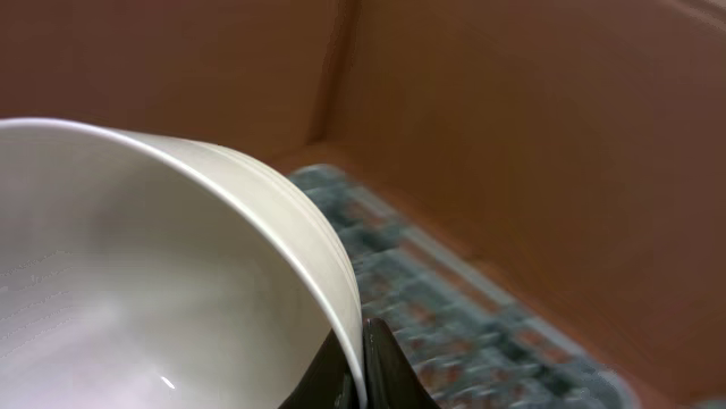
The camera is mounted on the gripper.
spatial distance the point at (445, 136) to the point at (420, 115) (metres) = 0.052
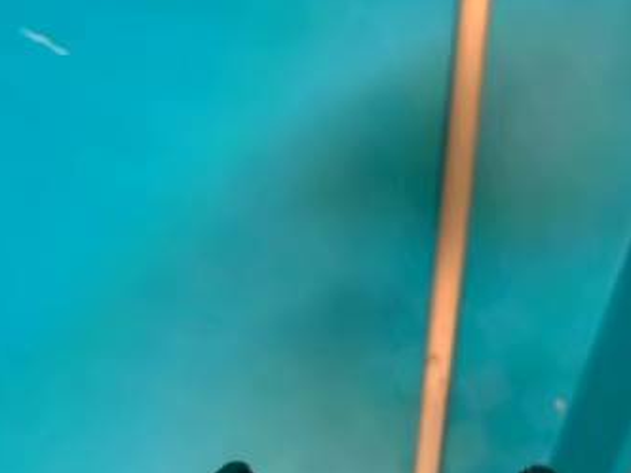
spatial distance the point at (460, 354) to the point at (76, 278) (metres) = 0.100
